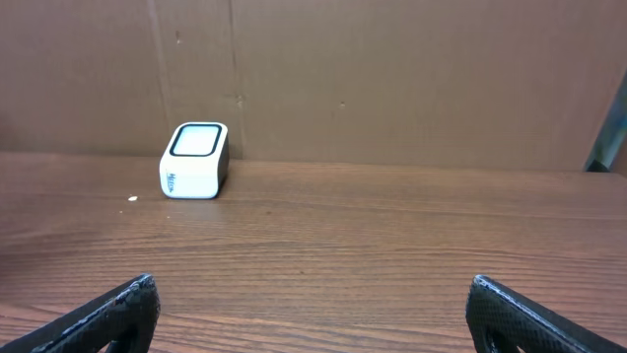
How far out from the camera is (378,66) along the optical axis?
561 millimetres

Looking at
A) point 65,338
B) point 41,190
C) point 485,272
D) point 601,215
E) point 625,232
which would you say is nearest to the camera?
point 65,338

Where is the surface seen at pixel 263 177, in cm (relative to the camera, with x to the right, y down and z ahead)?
(-8.9, 0.3, 57.4)

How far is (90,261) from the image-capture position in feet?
1.205

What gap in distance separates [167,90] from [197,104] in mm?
62

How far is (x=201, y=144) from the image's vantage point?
1.682ft

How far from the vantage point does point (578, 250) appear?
404mm

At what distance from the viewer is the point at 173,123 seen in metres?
0.629

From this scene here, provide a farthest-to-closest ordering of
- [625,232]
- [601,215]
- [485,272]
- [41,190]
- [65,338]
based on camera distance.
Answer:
[41,190], [601,215], [625,232], [485,272], [65,338]

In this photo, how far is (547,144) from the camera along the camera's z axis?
1.982 ft

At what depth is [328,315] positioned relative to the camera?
1.010 ft

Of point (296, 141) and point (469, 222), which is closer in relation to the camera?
point (469, 222)

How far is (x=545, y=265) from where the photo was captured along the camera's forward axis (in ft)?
1.239

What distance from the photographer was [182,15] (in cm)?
54.3

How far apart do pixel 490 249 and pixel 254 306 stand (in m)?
0.296

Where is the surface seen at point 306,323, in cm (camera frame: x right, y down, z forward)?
(-0.7, 13.8, 29.8)

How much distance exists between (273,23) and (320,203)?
31.6cm

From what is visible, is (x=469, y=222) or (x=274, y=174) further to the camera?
(x=274, y=174)

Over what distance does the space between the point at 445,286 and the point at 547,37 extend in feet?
1.516

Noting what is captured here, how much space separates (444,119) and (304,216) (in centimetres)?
33.1

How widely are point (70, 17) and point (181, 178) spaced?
0.372 m

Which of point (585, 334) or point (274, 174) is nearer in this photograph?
point (585, 334)

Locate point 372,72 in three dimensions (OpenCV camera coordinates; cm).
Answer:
(10.4, -18.4, 56.7)
